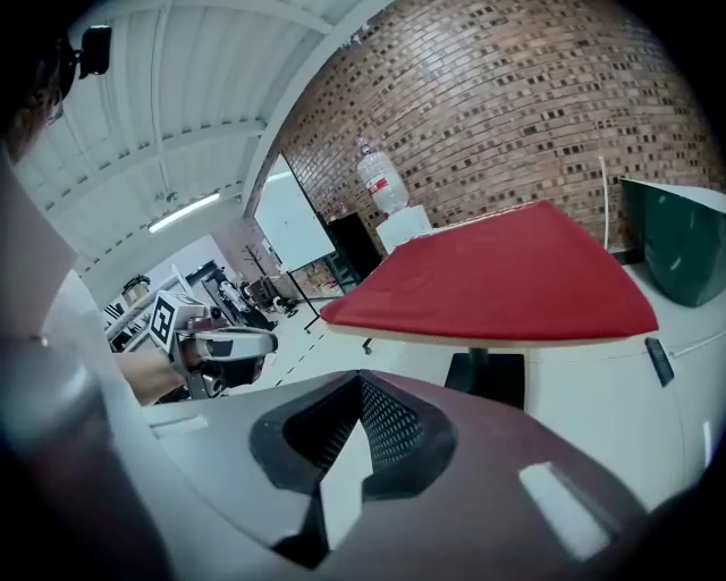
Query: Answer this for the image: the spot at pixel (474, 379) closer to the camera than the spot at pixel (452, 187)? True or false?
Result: True
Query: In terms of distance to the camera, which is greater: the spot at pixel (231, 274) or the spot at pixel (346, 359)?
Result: The spot at pixel (231, 274)
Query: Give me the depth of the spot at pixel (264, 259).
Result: 3.77 m
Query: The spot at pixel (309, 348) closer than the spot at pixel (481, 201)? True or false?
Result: False
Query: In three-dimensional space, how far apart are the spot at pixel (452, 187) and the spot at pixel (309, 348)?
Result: 2.17 m
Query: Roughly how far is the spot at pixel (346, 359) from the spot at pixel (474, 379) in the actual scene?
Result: 1.04 m
